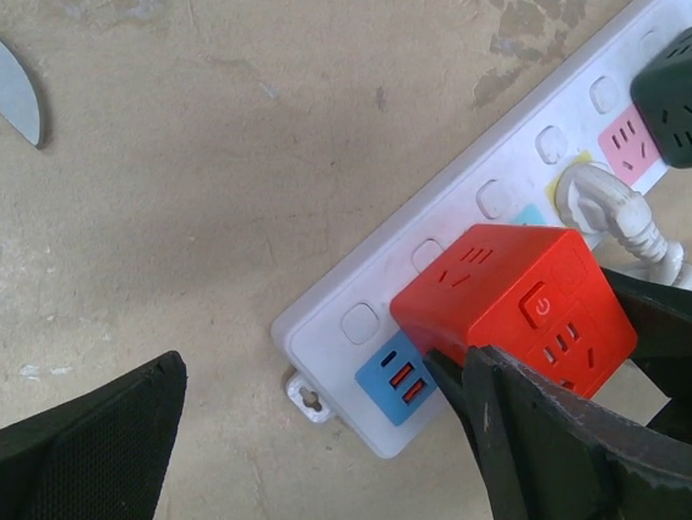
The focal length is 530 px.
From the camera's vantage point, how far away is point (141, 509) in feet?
0.372

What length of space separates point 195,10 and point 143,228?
0.091 metres

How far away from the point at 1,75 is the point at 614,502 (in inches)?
8.44

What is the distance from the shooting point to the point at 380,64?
24.6cm

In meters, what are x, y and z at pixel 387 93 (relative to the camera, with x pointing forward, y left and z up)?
(0.248, -0.020, 0.078)

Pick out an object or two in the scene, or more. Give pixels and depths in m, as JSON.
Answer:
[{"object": "long white pastel-outlet power strip", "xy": [521, 172], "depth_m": 0.242}]

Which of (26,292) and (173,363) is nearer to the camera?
(173,363)

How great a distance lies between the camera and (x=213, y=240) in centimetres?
22.5

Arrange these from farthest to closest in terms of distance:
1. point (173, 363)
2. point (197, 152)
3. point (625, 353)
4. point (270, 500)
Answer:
1. point (270, 500)
2. point (197, 152)
3. point (625, 353)
4. point (173, 363)

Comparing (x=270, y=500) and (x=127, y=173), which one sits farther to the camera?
(x=270, y=500)

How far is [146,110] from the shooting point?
0.212 m

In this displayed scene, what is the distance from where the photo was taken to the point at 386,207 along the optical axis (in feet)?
0.828

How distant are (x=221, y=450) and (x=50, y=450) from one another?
163mm

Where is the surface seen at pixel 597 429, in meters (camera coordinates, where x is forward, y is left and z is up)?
(0.089, -0.044, -0.030)

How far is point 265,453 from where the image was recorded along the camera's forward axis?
24.1 centimetres

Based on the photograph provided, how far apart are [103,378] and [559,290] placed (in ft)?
0.589

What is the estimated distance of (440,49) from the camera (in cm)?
25.6

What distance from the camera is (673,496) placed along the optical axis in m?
0.057
